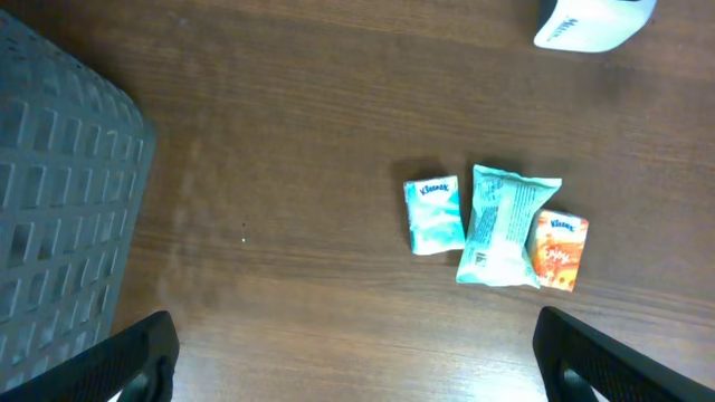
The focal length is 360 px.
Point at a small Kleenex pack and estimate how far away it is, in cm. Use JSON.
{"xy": [430, 194], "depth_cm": 36.1}
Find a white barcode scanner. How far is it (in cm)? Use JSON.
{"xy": [587, 26], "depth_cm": 34.5}
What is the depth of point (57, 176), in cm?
23.9
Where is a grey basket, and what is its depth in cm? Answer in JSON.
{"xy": [78, 143], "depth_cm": 25.1}
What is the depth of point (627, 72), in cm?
39.4
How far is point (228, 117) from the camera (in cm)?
38.7
